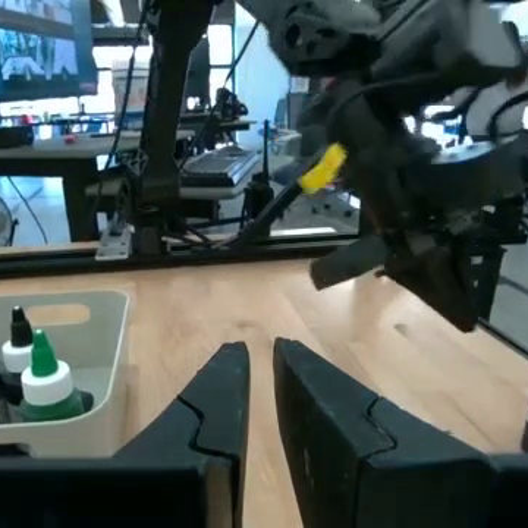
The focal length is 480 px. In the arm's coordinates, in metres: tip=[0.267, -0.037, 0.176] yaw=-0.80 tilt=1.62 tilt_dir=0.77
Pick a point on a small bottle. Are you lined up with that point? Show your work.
Small bottle: pixel (53, 404)
Where the gripper would land, going straight down: below the image
Gap right in the image ≈ -0.102 m
Gap up in the image ≈ 0.131 m
Image right, in the arm's axes = (cos(yaw), sin(yaw)) = (cos(-0.80), sin(-0.80)) = (0.697, -0.717)
Image up, in the arm's axes = (-sin(yaw), cos(yaw)) = (0.717, 0.697)
Move = gap right · image right + gap up · image up = -0.102 · (0.697, -0.717) + 0.131 · (0.717, 0.697) = (0.023, 0.164) m
Target = tip + move = (0.267, -0.037) + (0.023, 0.164) = (0.290, 0.127) m
Length of the move = √(0.023² + 0.164²) = 0.166 m
Lined up (within 0.02 m)? 0.166 ≥ 0.02, so no
